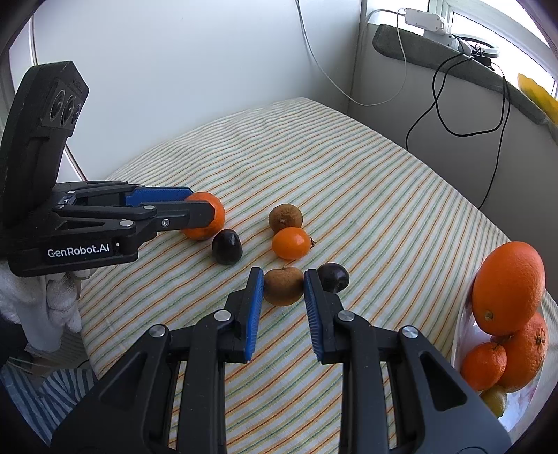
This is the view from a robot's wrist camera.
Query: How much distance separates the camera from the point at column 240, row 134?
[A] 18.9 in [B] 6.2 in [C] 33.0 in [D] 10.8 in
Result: [D] 10.8 in
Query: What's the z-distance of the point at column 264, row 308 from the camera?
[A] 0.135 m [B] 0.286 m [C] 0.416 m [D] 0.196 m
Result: [A] 0.135 m
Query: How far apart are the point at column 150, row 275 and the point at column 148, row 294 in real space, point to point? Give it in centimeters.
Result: 1.7 cm
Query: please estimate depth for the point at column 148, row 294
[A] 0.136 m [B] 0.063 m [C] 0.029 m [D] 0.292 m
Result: [A] 0.136 m
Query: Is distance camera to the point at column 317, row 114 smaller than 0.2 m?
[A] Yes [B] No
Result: [B] No
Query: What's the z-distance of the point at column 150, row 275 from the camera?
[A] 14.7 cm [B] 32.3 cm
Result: [A] 14.7 cm
